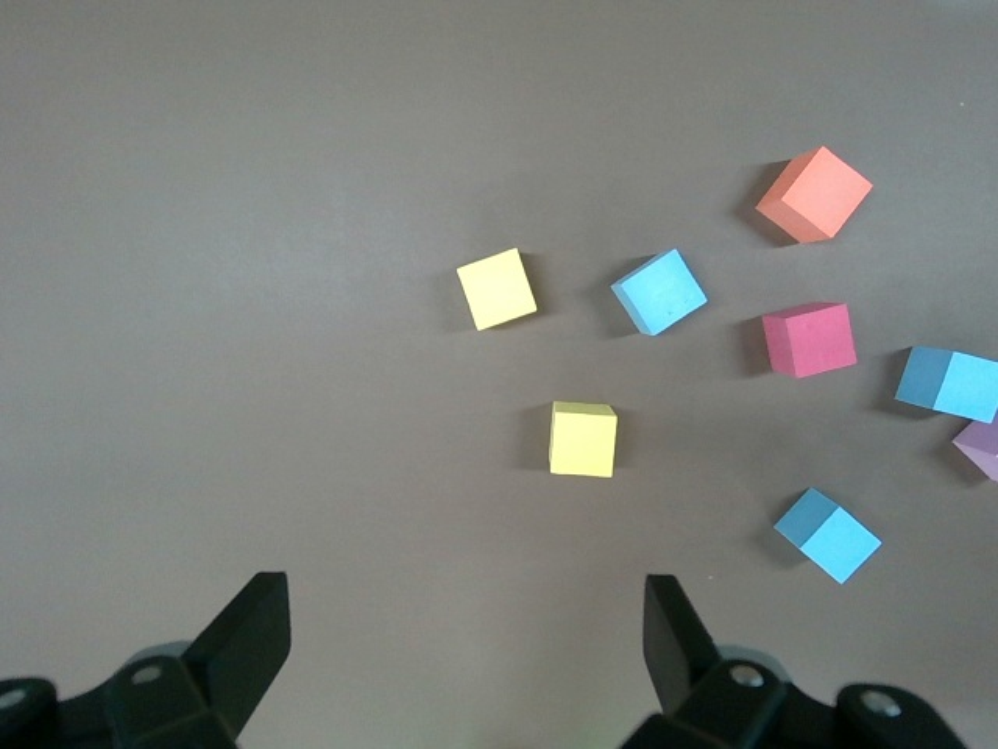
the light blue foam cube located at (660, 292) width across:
6.8 centimetres
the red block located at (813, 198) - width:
7.4 centimetres
